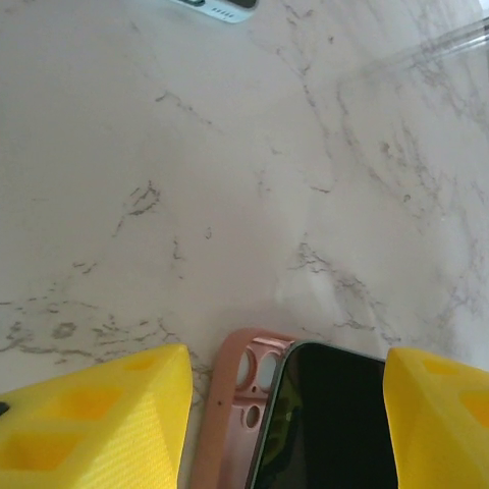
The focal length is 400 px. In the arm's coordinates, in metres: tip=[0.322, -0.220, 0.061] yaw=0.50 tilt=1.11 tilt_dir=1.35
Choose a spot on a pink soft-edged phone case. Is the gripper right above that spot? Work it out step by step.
Pink soft-edged phone case: pixel (228, 437)
Going straight down, the gripper lands at: (162, 357)
Error right in the picture ≈ 0.021 m
Error up in the picture ≈ -0.025 m
Picture right, in the arm's axes = (cos(yaw), sin(yaw)) = (cos(0.50), sin(0.50)) = (0.878, 0.479)
Picture up, in the arm's axes = (-sin(yaw), cos(yaw)) = (-0.479, 0.878)
Move = error right × picture right + error up × picture up = 0.021 × (0.878, 0.479) + (-0.025) × (-0.479, 0.878) = (0.030, -0.012) m
Target = tip + move = (0.322, -0.220) + (0.030, -0.012) = (0.352, -0.232) m
Length of the move = √(0.030² + (-0.012)²) = 0.032 m
Lined up (within 0.02 m)? 0.032 ≥ 0.02, so no
